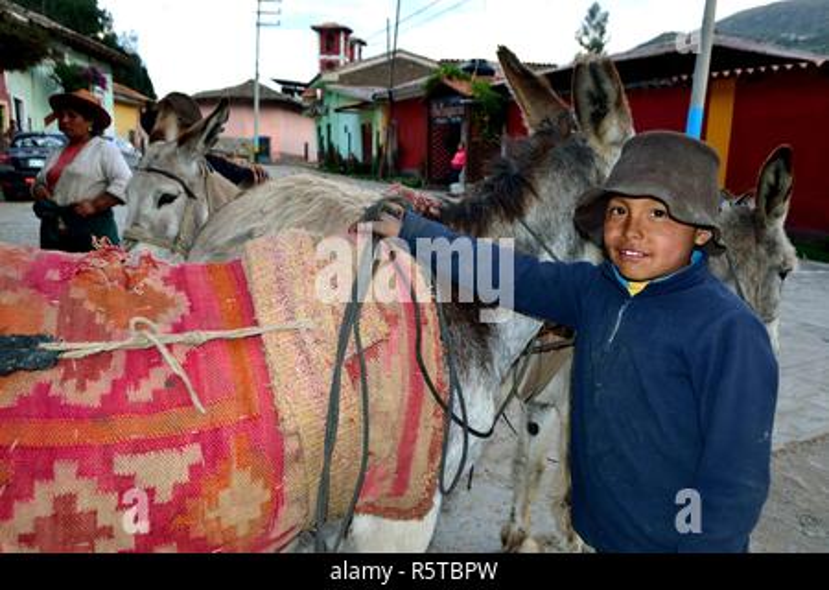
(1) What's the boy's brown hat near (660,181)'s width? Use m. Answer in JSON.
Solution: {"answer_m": 0.26}
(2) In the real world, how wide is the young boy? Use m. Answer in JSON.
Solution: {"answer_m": 0.38}
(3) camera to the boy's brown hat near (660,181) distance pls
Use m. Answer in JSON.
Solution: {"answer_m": 1.57}
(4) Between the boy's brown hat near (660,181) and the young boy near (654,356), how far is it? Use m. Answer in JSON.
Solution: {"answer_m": 0.33}
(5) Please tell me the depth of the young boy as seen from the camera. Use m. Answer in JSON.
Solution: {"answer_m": 1.60}
